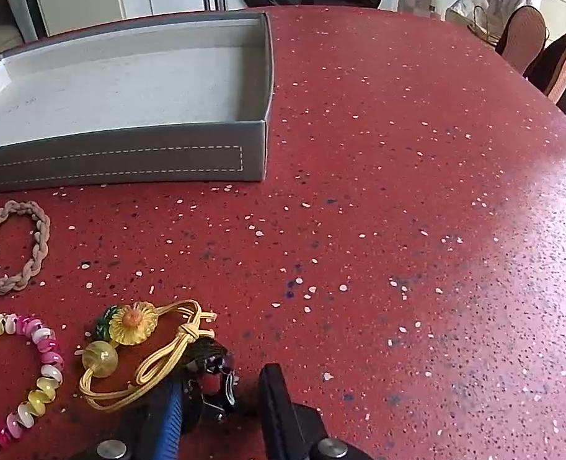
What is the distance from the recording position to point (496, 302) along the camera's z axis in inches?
6.03

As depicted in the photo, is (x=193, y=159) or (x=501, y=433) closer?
(x=501, y=433)

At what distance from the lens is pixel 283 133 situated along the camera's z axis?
229 mm

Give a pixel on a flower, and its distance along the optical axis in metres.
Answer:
[136,320], 0.125 metres

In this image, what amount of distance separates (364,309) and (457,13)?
103.8cm

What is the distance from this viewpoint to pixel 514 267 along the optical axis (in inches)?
6.61

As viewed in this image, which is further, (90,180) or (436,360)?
(90,180)

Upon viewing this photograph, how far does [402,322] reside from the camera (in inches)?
5.70

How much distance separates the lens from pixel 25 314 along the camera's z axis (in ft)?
0.446

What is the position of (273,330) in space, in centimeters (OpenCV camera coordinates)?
(-0.3, 3.8, 14.0)

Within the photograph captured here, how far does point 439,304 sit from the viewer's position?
0.152m

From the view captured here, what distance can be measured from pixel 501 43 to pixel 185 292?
974 millimetres

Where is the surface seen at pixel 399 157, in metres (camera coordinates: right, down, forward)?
(0.071, -0.045, 0.220)

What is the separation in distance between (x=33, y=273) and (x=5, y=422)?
0.239 feet

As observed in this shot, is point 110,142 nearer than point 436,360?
No

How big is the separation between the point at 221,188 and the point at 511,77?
370mm

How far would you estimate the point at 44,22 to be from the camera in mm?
859

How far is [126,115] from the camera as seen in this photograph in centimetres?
23.9
